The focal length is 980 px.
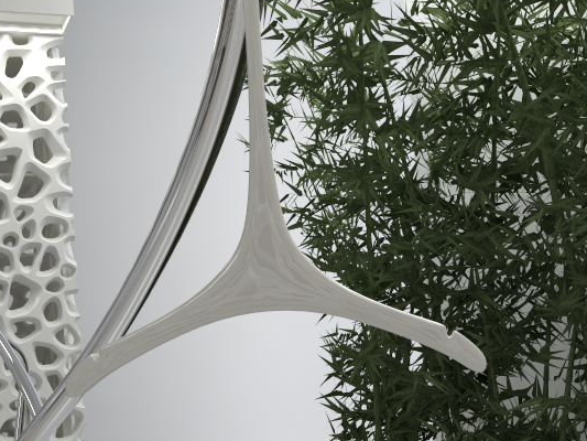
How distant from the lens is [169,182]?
27.7 ft

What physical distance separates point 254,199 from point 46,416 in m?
1.50

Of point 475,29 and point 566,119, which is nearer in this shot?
point 566,119

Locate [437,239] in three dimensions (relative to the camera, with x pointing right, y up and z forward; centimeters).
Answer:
(51, -7, 343)

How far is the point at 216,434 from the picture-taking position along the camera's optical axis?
27.3 feet

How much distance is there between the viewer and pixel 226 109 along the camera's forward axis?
161 centimetres

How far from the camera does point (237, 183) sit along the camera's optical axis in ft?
28.4

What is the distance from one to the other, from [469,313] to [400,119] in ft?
2.89

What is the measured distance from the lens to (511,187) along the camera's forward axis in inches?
139

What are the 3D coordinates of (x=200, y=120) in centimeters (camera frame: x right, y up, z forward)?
(-15, 16, 165)

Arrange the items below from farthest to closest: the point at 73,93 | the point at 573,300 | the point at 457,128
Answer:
the point at 73,93 → the point at 457,128 → the point at 573,300

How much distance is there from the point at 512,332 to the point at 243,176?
5.62 metres

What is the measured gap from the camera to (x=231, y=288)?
3.16 ft

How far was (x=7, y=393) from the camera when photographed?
18.5ft

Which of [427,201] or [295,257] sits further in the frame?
[427,201]

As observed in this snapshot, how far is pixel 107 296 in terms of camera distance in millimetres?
8139

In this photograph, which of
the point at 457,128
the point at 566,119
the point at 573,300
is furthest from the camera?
the point at 457,128

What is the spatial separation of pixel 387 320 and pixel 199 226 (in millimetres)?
7595

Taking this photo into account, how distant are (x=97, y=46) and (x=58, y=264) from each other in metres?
3.06

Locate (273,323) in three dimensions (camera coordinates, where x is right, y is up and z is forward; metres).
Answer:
(-0.17, -0.91, 8.62)

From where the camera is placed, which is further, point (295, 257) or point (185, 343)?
point (185, 343)

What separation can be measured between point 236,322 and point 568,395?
224 inches

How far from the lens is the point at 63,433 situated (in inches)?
230
